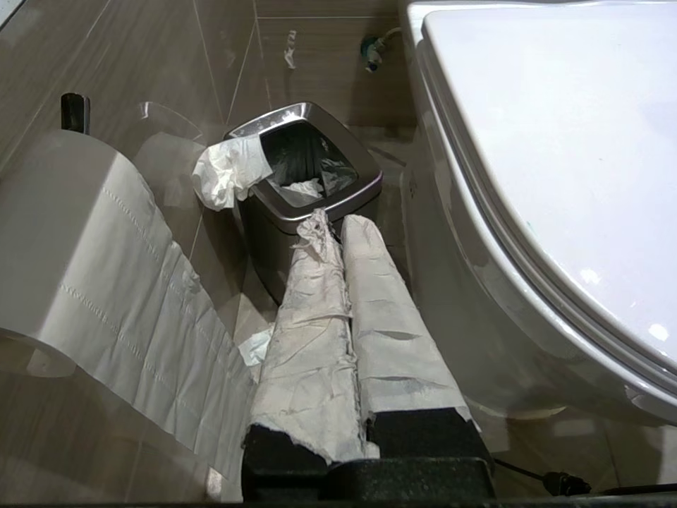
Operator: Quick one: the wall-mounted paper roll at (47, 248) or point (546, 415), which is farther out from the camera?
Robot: Point (546, 415) is the farther one.
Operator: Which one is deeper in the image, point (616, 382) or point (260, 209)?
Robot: Point (260, 209) is deeper.
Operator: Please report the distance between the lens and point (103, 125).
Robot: Looks like 0.349 m.
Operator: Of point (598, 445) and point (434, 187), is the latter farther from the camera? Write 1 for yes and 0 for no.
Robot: 0
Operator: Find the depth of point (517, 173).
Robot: Maybe 0.421 m.
